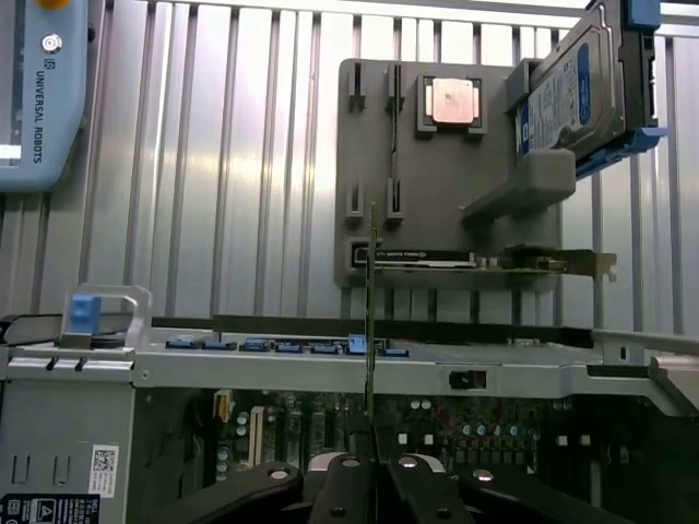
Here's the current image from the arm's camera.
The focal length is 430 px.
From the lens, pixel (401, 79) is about 396 millimeters away.
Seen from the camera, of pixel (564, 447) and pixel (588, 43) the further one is pixel (564, 447).
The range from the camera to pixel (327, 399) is 366 millimeters.
